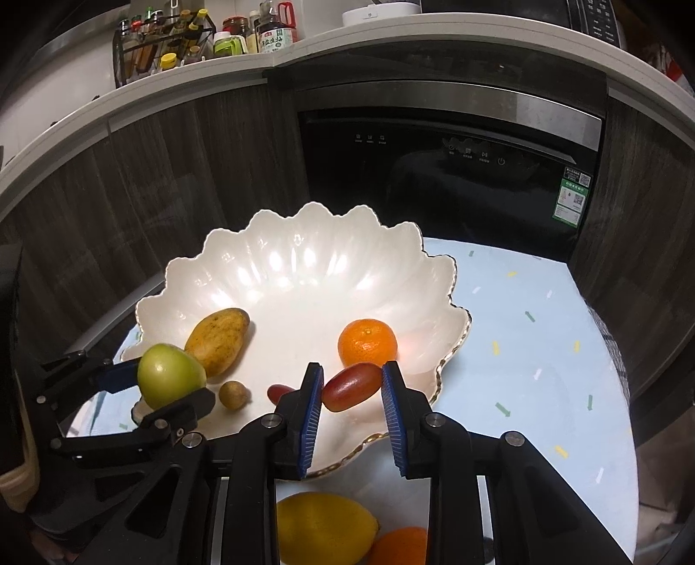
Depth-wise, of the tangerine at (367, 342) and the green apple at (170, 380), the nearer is the green apple.
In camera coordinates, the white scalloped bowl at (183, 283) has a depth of 9 in.
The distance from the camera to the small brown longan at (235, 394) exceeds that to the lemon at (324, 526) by 3 in.
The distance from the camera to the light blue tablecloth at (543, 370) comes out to 7 in.
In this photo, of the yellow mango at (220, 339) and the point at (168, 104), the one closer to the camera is the yellow mango at (220, 339).
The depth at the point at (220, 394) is 7 in.
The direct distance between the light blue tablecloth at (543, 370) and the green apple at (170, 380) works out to 11 in.
